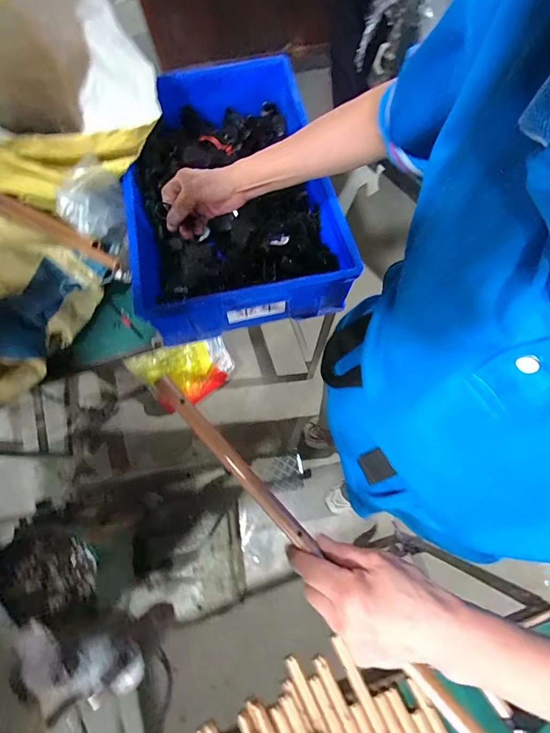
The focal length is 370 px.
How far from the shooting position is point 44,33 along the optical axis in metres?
0.556

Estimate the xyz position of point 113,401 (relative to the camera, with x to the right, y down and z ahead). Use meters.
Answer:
(-0.577, 0.120, 1.365)

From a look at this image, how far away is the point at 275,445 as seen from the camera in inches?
54.74

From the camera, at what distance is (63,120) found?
2.581 feet

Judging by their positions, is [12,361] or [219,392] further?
[219,392]

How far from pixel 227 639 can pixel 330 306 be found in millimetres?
1153

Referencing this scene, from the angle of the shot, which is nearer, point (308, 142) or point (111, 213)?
point (308, 142)

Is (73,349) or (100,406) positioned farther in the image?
(100,406)

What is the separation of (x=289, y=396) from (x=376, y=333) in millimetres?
986

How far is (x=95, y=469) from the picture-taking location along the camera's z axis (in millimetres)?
1291

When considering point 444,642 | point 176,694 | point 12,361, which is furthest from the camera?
point 176,694

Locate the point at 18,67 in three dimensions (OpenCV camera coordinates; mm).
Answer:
(-448, -524, 628)

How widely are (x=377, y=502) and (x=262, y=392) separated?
3.048 feet

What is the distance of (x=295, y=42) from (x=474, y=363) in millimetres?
1869

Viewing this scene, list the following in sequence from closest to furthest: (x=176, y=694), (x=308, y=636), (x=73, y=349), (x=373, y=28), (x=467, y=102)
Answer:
(x=467, y=102) < (x=73, y=349) < (x=373, y=28) < (x=176, y=694) < (x=308, y=636)

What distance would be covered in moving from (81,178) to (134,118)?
0.281 meters

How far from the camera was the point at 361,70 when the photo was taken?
1.131 meters

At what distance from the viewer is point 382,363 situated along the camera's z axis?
338 millimetres

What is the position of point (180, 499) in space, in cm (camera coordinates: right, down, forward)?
(-27.5, 38.7, 113.6)

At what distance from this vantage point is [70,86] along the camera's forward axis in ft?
2.281

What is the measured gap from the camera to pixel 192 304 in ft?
1.812

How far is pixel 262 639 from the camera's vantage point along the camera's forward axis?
4.135 ft

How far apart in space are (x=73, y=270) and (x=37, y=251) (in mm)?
57
